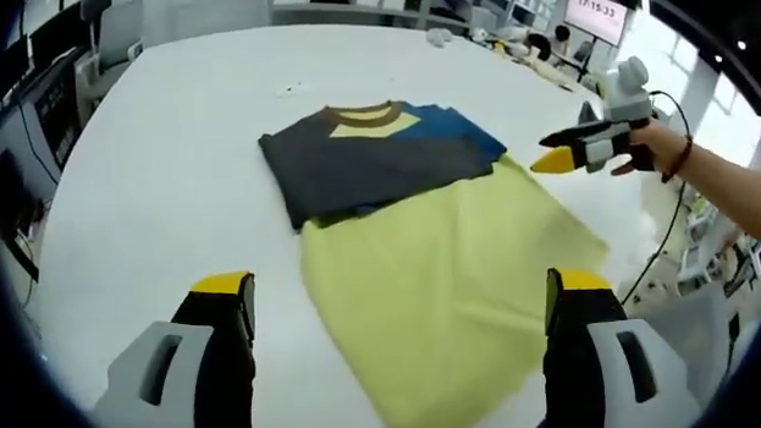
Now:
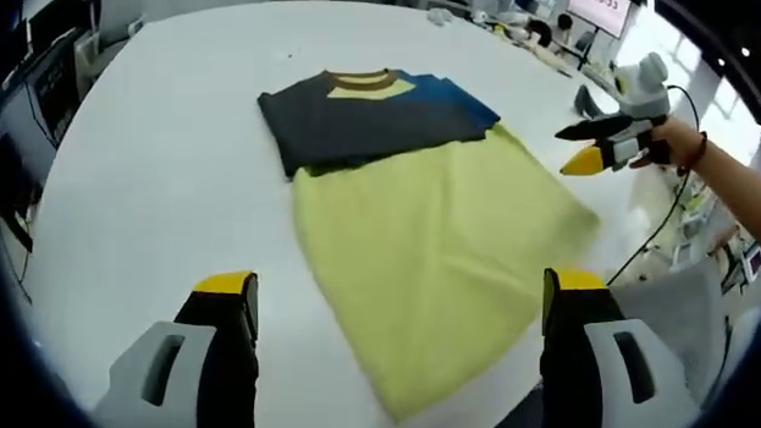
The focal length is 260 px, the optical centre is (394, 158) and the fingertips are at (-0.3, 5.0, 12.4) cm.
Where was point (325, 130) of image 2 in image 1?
[330, 175]
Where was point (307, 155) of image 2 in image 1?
[313, 206]
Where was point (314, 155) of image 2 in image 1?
[321, 206]
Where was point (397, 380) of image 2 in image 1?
[412, 422]
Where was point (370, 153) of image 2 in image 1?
[377, 200]
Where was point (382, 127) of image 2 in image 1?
[388, 169]
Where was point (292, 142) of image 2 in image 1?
[297, 190]
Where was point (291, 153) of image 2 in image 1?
[296, 203]
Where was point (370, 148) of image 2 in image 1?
[377, 194]
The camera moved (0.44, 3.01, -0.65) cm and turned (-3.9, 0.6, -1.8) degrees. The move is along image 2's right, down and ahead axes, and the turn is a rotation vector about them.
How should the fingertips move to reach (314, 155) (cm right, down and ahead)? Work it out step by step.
In image 1: (321, 206)
Lens distortion: small
Corrected for the turn = (321, 206) rotated by (3.9, -0.6, 1.8) degrees = (318, 186)
Parallax in y = 186 - 155 = 31 px
Pixels from centre = 186 - 158 = 28 px
Depth = (focal length * move down - pixels from centre * move ahead) / parallax = (260 * 3.01 - 28 * (-0.65)) / 31 = (782.6 - (-18.2)) / 31 = 800.8 / 31 = 25.8 cm
Right of the camera ≈ -8.2 cm
Down from the camera ≈ -0.3 cm
From the fingertips = (right, down, depth) - fingertips = (-8.2, -0.3, 25.8) - (-0.3, 5.0, 12.4) = (-7.9, -5.3, 13.4) cm
Would the fingertips close on that exact spot? no
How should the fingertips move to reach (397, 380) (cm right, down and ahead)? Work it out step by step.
In image 1: (412, 422)
Lens distortion: too large to triangulate
Depth by eye ≈ 13.3 cm
Right of the camera ≈ 0.2 cm
Down from the camera ≈ 15.5 cm
From the fingertips = (right, down, depth) - fingertips = (0.2, 15.5, 13.3) - (-0.3, 5.0, 12.4) = (0.5, 10.5, 0.9) cm
Would the fingertips close on that exact spot? no
